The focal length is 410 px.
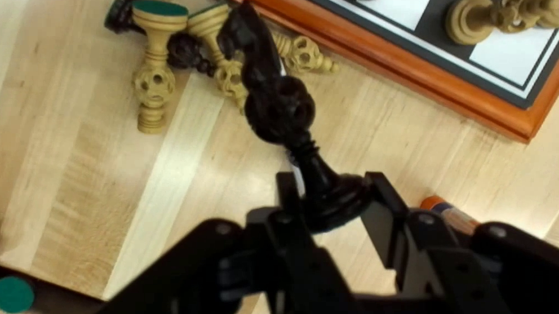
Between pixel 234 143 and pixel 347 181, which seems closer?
pixel 347 181

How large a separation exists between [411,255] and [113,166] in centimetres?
20.6

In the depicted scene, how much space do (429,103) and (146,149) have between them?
19.2cm

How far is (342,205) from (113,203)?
0.180 metres

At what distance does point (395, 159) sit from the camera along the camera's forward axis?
28.7cm

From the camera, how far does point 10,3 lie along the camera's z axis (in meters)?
0.234

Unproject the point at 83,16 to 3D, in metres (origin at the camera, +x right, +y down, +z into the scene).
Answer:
(-0.119, -0.085, 0.241)

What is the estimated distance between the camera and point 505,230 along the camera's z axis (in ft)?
0.397

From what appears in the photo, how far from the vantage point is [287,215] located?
12.7cm

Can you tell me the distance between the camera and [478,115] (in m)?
0.271

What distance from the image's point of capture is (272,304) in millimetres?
117

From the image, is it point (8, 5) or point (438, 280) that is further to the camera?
point (8, 5)

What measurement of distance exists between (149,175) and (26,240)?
0.095 meters

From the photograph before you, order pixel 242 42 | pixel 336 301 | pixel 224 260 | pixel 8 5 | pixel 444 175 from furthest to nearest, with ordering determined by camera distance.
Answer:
pixel 444 175 → pixel 8 5 → pixel 242 42 → pixel 224 260 → pixel 336 301

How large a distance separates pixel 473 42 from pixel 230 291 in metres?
0.210

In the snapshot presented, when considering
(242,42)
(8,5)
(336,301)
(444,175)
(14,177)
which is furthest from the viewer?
(444,175)

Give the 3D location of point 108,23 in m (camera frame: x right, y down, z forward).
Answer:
(-0.095, -0.075, 0.223)

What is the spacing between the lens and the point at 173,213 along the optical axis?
27.4cm

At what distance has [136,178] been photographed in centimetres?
26.6

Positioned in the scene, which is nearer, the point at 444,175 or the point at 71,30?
the point at 71,30

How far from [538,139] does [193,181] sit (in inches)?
9.60

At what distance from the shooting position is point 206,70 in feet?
0.805

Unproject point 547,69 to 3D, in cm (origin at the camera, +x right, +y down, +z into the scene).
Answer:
(16.8, -5.5, 26.5)
